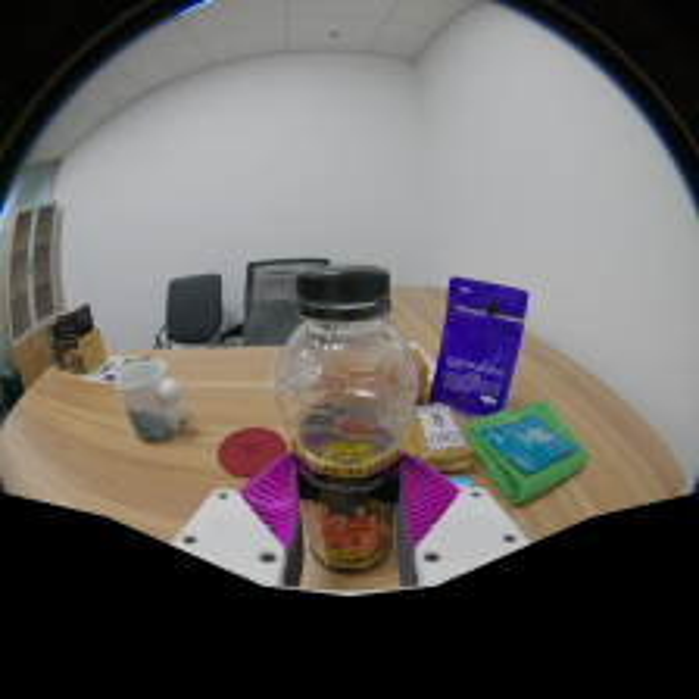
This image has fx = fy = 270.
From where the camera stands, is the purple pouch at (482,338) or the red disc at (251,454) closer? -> The red disc
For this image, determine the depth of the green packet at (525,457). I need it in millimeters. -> 244 mm
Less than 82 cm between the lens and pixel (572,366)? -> Yes
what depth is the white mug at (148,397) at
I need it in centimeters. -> 28 cm
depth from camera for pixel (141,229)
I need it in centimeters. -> 133 cm
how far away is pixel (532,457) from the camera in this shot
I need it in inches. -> 9 in
